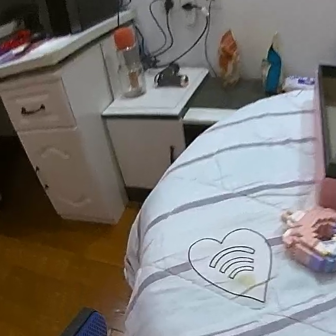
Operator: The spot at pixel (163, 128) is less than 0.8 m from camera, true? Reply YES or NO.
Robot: NO.
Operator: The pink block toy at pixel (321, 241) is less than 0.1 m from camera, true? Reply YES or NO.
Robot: NO.
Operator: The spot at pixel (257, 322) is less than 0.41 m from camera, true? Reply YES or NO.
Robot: YES.
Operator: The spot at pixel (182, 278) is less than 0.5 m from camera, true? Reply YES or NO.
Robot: YES.
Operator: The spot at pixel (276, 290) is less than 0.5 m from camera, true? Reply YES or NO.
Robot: YES.
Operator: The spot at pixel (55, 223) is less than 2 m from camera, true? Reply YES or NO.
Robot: YES.
